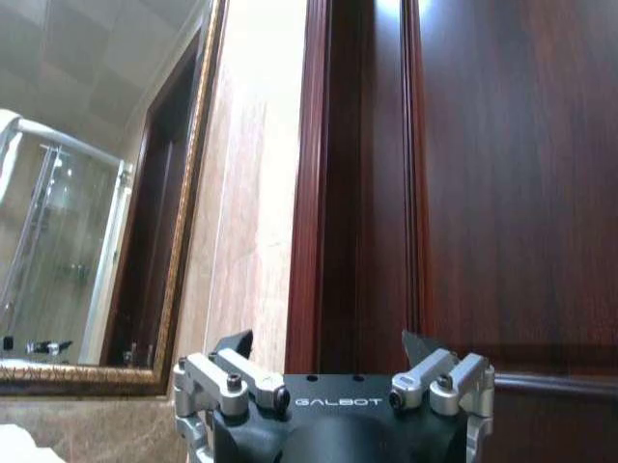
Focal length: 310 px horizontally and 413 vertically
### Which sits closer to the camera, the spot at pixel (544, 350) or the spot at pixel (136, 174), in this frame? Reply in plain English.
It looks like the spot at pixel (544, 350) is nearer.

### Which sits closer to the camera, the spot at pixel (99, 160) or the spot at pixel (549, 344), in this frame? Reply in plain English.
It looks like the spot at pixel (549, 344) is nearer.

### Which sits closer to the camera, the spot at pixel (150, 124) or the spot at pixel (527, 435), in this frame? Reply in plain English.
It looks like the spot at pixel (527, 435) is nearer.

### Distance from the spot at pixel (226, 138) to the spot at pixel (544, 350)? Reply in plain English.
roughly 93.3 centimetres

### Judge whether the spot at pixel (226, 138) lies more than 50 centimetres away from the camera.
yes

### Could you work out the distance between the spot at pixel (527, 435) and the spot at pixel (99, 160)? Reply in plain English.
The distance is about 226.7 centimetres.

